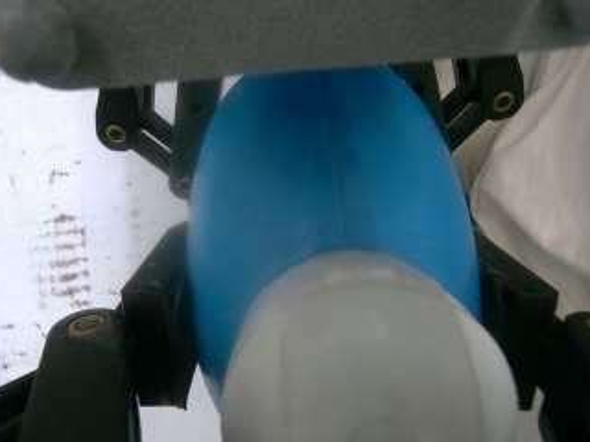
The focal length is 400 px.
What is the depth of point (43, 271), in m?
0.300
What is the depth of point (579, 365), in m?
0.062
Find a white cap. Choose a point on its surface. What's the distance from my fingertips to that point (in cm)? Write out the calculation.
Where the fingertips would meet: pixel (314, 248), depth ≈ 11.4 cm
White cap: pixel (367, 360), depth ≈ 5.3 cm
Ahead = object depth - fingertip depth = 5.3 - 11.4 = -6.1 cm
Right of the fingertips ≈ 0.2 cm
Down from the fingertips ≈ 1.1 cm
Straight-line distance = sqrt(ahead^2 + right^2 + down^2) = sqrt((-6.1)^2 + 0.2^2 + 1.1^2) = 6.2 cm
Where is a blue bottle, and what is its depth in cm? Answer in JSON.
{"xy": [332, 212], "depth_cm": 6.8}
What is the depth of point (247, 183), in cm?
7.3
